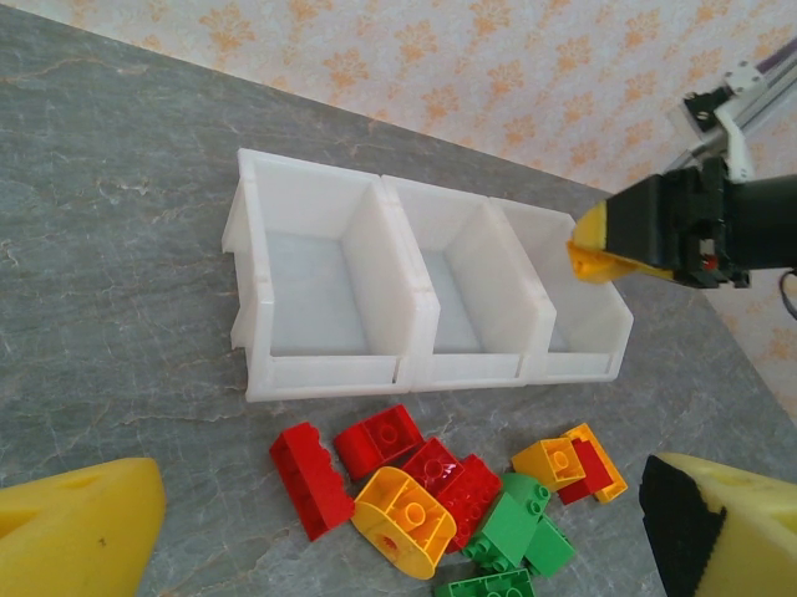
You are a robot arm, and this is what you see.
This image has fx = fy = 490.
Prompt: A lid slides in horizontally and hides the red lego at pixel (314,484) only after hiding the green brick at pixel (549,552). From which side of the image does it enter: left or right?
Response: right

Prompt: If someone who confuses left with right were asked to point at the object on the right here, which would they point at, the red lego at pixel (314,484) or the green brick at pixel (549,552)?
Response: the red lego

